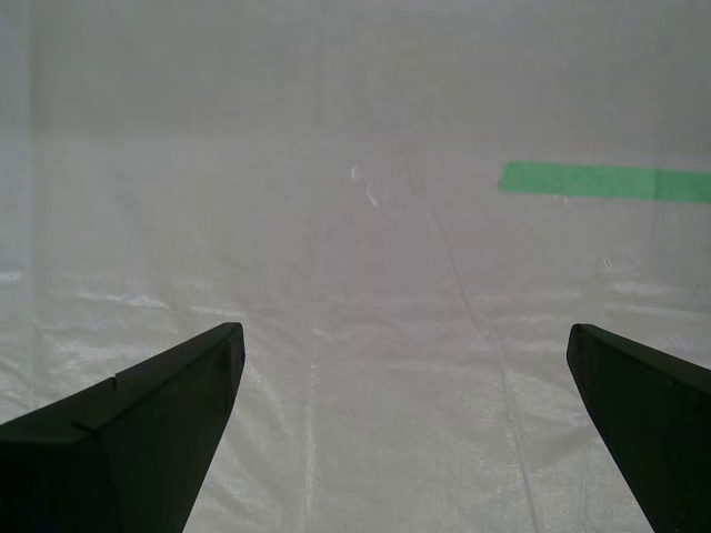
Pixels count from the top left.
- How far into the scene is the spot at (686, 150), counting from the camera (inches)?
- 10.3 inches
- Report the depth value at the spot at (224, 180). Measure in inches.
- 10.3 inches
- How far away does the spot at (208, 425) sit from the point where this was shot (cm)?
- 8.7 centimetres
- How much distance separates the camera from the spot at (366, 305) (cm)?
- 26.5 centimetres
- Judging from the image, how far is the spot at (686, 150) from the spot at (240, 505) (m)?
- 0.352 metres
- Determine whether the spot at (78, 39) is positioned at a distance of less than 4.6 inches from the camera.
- no
